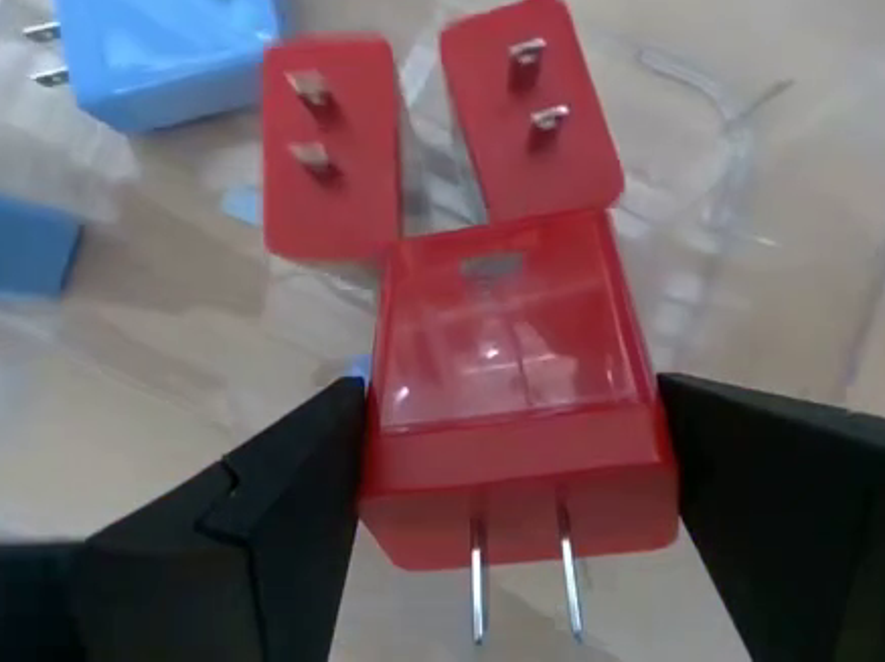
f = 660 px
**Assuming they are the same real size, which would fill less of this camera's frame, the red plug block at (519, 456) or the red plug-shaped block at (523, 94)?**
The red plug-shaped block

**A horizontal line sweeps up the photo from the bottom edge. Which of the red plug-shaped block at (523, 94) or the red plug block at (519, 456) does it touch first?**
The red plug block

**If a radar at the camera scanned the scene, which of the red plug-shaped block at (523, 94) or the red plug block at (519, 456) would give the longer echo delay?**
The red plug-shaped block

